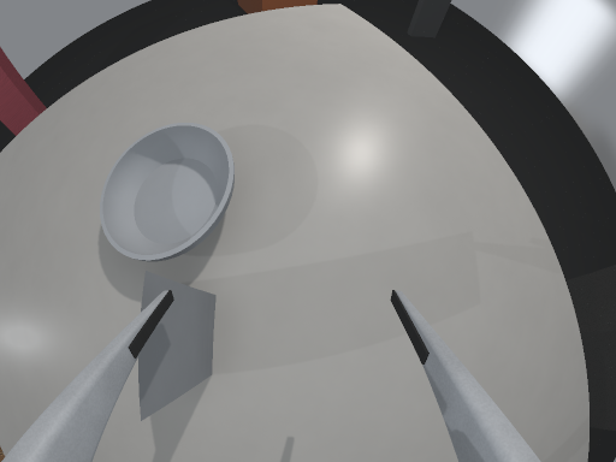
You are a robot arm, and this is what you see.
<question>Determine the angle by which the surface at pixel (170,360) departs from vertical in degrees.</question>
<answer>Approximately 0°</answer>
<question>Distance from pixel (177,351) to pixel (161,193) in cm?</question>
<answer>Approximately 18 cm</answer>
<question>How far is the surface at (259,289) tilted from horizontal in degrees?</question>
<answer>Approximately 0°</answer>
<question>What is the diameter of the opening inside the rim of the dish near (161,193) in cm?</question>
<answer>Approximately 14 cm</answer>
